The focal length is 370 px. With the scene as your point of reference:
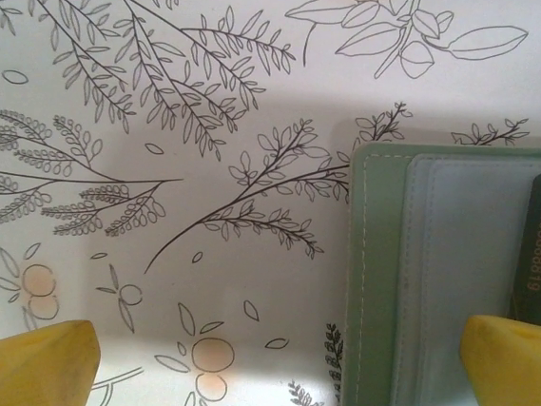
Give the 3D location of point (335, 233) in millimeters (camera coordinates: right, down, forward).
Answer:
(18, 9, 105)

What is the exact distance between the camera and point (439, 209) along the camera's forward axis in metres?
0.10

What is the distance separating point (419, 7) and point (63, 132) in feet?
0.35

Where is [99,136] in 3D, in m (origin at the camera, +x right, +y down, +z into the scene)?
(-0.050, -0.020, 0.108)

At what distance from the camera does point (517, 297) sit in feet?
0.32

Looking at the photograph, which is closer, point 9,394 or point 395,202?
point 9,394

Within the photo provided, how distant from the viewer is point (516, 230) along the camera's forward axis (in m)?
0.10

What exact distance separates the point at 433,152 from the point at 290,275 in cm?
5.1

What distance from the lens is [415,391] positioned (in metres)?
0.10

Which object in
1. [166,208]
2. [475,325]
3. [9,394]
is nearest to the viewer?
[9,394]

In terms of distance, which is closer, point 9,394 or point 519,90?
point 9,394

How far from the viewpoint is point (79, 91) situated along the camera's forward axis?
10.8cm

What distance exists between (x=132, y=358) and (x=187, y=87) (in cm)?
8.3

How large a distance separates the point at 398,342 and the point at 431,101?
6.7 centimetres

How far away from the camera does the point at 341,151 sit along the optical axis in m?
0.10

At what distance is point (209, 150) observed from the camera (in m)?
0.11

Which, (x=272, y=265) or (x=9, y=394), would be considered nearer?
(x=9, y=394)

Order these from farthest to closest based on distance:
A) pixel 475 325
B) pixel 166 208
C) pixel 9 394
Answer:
1. pixel 166 208
2. pixel 475 325
3. pixel 9 394

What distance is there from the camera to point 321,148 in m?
0.10

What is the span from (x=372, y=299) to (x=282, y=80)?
0.215 feet

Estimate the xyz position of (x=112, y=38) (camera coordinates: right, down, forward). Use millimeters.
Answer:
(-46, -47, 106)

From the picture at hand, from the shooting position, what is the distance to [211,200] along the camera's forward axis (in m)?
0.11

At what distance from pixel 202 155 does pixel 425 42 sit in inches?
2.72
